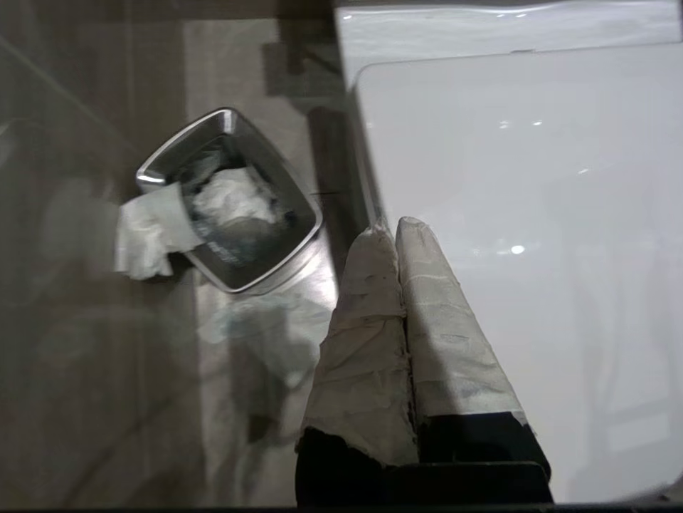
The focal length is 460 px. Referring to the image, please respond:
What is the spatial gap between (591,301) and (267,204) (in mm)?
472

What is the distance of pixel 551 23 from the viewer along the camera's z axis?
53.1 centimetres

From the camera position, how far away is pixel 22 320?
37.0 centimetres

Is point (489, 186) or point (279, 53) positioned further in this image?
point (279, 53)

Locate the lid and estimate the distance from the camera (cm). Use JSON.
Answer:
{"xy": [547, 213], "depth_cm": 48.4}

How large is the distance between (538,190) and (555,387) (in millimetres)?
207

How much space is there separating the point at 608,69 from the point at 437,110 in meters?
0.201

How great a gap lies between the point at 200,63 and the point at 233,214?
16.50 inches

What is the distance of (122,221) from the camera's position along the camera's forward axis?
588mm

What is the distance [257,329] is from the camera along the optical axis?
2.924 ft

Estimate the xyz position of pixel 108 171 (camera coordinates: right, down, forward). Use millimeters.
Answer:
(-285, -104, 567)

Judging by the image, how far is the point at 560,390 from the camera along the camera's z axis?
471 millimetres

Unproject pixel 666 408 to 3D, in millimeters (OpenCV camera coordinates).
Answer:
(347, 162, 480)

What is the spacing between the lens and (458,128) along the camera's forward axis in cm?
48.7

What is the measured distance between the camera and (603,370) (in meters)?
0.476

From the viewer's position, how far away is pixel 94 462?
18.45 inches

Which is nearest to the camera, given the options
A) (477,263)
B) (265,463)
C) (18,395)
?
(18,395)

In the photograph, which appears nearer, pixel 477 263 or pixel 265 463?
pixel 477 263
